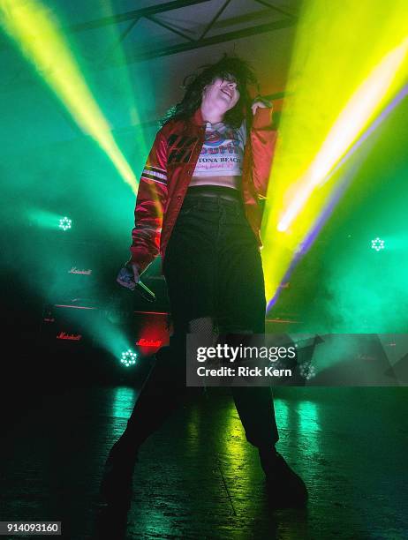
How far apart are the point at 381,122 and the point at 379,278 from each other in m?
2.47

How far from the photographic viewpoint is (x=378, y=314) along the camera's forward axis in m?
7.59

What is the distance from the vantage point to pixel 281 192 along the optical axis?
6.84m

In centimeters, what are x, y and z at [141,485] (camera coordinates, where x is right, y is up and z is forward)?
(-19, -67, 147)

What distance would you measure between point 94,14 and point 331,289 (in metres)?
5.05

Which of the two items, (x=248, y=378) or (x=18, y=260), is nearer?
(x=248, y=378)

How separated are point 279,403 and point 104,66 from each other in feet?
14.8

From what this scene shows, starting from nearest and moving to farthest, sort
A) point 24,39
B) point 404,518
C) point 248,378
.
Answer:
point 404,518 < point 248,378 < point 24,39

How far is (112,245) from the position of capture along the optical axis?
293 inches

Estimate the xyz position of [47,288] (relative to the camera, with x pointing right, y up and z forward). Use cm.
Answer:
(-231, -28, 695)

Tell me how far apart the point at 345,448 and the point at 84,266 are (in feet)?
18.6

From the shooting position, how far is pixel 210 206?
1678mm

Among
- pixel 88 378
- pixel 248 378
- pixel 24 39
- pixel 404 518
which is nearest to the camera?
pixel 404 518

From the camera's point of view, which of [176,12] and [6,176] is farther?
[6,176]

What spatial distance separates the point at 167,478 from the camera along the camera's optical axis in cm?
158

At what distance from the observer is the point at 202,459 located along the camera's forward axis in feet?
6.26

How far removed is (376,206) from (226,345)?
769 cm

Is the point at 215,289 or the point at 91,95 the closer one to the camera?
the point at 215,289

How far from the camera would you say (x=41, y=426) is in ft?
8.01

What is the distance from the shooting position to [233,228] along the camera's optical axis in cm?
167

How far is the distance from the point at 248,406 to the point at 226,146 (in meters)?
0.94

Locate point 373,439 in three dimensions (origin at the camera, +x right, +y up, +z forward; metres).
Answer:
(0.89, -0.90, 2.49)

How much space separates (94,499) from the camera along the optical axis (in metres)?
1.32
